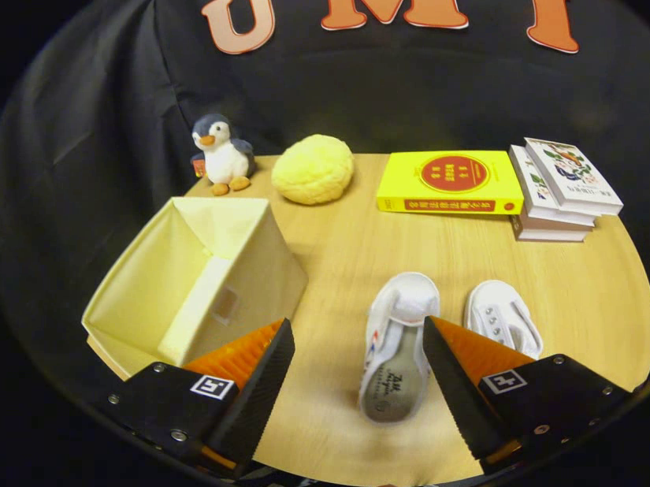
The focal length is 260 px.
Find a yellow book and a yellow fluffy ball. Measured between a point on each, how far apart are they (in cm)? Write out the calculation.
Yellow book: pixel (448, 183), depth ≈ 43.9 cm
Yellow fluffy ball: pixel (313, 169), depth ≈ 45.3 cm
Gap in the image plane ≈ 24.3 cm
Depth gap = 45.3 - 43.9 = 1.4 cm
Distance = √(gap in the image plane² + depth gap²) = √(24.3² + 1.4²) = 24.3 cm
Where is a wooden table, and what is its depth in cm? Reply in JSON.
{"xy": [347, 255], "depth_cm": 41.1}
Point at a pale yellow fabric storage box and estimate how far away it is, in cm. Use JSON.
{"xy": [197, 283], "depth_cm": 38.4}
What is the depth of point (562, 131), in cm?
48.7
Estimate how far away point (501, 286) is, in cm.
28.0
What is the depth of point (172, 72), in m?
0.676
